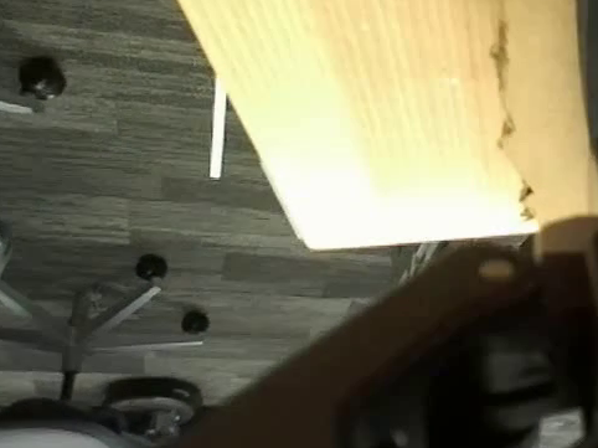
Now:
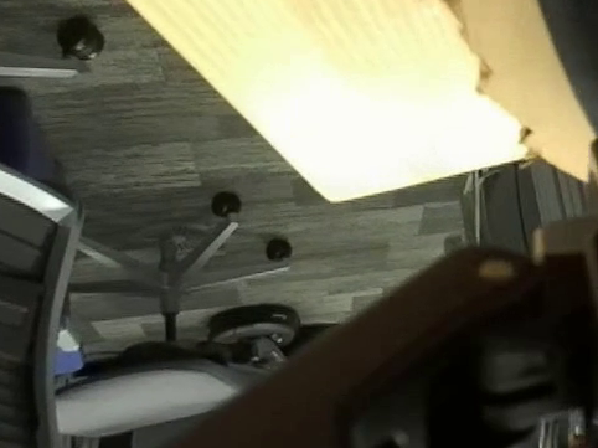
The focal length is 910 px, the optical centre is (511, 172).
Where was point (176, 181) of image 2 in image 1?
[104, 236]
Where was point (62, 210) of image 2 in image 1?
out of view
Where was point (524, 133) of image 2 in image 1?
[523, 190]
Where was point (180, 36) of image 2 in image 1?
[225, 65]
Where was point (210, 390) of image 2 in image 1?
out of view
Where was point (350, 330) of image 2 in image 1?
on the gripper
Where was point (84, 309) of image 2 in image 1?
out of view
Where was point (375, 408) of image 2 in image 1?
on the gripper
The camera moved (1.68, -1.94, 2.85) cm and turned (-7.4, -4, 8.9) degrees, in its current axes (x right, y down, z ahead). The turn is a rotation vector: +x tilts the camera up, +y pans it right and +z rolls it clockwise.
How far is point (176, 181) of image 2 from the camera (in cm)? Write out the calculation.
Same point in image 1: (104, 236)
Lens distortion: small
Without the rotation = (104, 236) rotated by (7.4, 4, -8.9) degrees = (185, 174)
Disparity in x = 185 - 176 = 9 px, too small to triangulate
Estimated depth ≈ 235.6 cm
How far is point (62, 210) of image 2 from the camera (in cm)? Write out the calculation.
Same point in image 1: out of view, so can't triangulate
Estimated depth ≈ 141.7 cm
